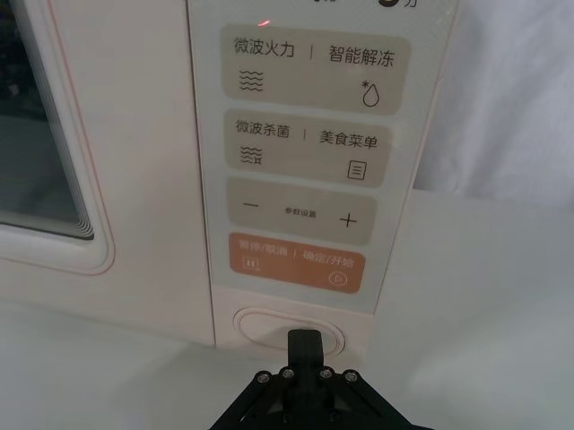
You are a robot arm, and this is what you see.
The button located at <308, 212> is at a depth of 140mm.
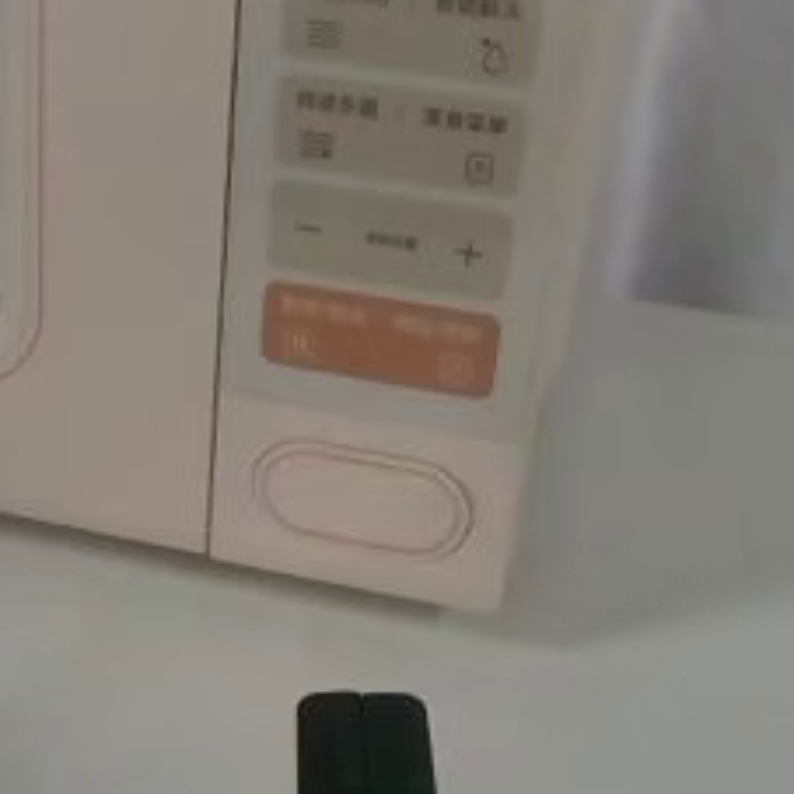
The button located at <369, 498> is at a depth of 362mm.
